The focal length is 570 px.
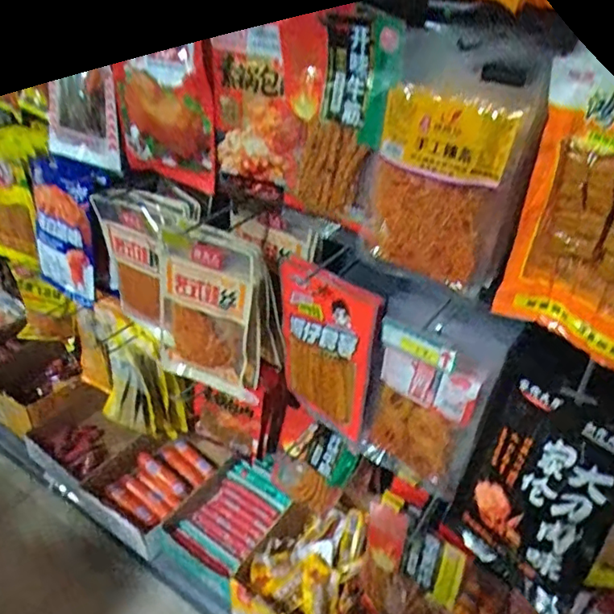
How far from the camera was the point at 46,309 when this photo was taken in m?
1.361

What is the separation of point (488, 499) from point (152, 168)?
2.257 feet

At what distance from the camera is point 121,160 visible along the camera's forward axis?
86.4 cm

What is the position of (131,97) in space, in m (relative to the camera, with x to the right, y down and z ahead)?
(-0.237, -0.282, 0.767)

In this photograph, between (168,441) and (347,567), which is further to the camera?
(168,441)

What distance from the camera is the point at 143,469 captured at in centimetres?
139.2

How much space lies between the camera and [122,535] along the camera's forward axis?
4.243ft

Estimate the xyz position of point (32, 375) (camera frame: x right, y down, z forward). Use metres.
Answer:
(-0.837, 0.208, 1.733)

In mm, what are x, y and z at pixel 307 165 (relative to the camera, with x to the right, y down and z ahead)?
(0, -172, 691)

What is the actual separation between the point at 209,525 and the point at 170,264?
714mm

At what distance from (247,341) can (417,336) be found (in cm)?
32.7

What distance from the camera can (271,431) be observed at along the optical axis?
1200mm

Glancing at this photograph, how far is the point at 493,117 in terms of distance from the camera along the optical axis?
1.669 ft

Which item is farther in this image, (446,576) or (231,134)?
(446,576)

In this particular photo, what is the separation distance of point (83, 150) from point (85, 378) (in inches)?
31.84

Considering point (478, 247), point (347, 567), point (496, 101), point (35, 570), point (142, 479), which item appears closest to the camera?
point (496, 101)

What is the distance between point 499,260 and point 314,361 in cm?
33.2

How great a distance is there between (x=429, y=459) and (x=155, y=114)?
578 millimetres

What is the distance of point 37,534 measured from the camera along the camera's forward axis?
1.666m

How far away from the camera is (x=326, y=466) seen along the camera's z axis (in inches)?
42.35

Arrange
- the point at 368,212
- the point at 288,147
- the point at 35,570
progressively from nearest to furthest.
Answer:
the point at 368,212
the point at 288,147
the point at 35,570

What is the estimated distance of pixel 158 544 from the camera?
1258 mm
